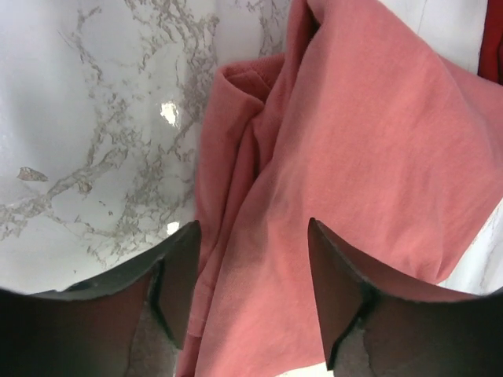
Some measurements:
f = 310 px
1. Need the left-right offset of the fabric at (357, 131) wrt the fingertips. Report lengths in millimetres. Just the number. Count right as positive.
55
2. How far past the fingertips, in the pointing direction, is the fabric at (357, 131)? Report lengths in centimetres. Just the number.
4.7
